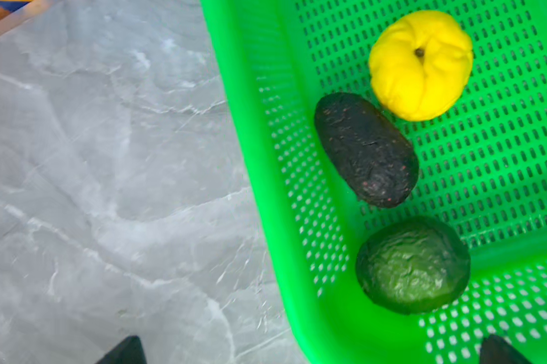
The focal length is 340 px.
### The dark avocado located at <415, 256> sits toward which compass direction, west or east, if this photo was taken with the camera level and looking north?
east

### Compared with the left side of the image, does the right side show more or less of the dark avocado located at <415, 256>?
more

